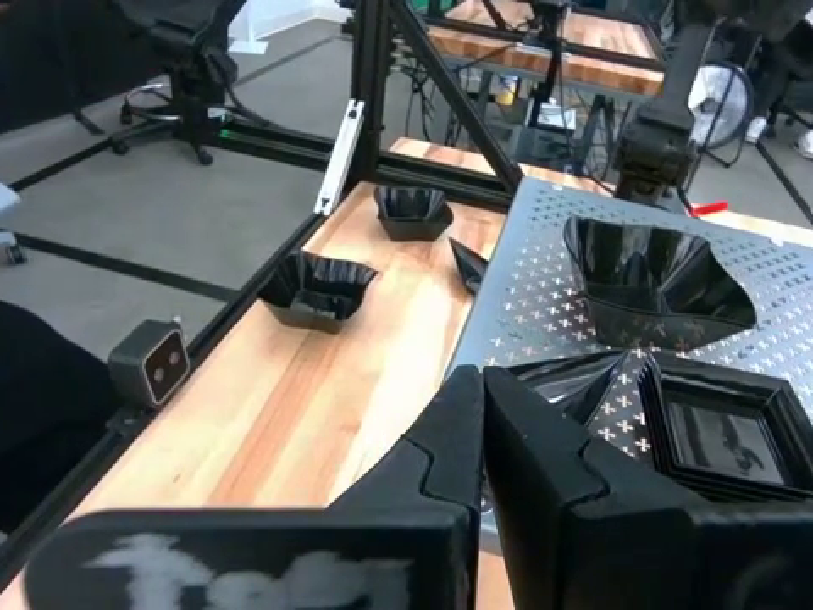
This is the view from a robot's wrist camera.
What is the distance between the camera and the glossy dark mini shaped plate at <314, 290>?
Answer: ~51.9 centimetres
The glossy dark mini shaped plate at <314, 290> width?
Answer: ~8.4 centimetres
